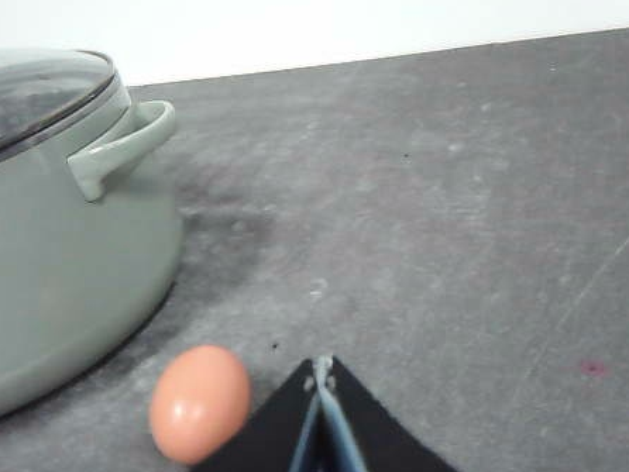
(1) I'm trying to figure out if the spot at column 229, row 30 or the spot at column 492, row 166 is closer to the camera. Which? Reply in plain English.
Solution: The spot at column 492, row 166.
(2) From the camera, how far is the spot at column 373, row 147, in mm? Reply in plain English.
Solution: 550mm.
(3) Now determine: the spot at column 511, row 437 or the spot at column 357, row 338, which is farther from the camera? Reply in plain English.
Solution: Looks like the spot at column 357, row 338.
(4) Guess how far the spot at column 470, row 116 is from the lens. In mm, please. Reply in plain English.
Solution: That's 563mm.
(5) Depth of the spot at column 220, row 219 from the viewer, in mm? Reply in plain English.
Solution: 491mm.
